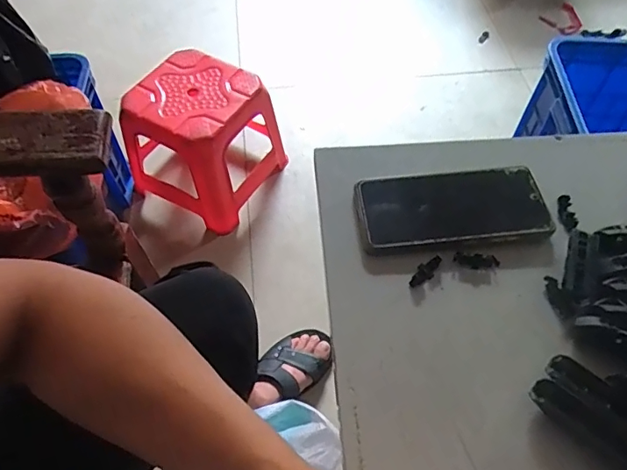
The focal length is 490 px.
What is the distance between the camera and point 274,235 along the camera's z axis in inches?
42.06

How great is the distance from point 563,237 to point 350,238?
0.182m

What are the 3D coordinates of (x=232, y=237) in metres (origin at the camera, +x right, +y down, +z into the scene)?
(-0.174, 0.005, 1.060)

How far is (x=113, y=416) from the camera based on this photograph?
0.322 meters

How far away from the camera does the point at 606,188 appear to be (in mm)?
450

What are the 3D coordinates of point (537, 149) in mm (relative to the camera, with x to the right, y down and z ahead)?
(218, -83, 478)

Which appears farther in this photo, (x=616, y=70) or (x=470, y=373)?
(x=616, y=70)

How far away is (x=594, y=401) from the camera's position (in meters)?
0.340

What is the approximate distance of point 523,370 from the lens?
362 millimetres

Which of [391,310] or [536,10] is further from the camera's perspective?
[536,10]

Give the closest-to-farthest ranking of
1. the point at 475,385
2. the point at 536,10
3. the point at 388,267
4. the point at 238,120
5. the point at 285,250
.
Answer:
the point at 475,385, the point at 388,267, the point at 238,120, the point at 285,250, the point at 536,10

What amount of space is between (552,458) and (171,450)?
0.822 feet

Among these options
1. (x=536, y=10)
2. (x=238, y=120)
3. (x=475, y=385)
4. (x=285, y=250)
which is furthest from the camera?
(x=536, y=10)

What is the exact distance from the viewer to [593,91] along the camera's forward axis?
1.024 meters

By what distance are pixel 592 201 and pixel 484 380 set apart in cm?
20.1

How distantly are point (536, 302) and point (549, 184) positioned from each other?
11.9 centimetres

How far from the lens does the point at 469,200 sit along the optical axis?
17.05 inches

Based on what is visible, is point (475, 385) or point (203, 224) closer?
point (475, 385)

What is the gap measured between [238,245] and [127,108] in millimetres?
349

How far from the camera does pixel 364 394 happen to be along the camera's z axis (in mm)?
356

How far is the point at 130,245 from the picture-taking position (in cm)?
75.0

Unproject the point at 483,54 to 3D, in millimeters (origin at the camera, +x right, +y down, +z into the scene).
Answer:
(477, -505, 1374)

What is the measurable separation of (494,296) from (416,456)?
14.2 cm
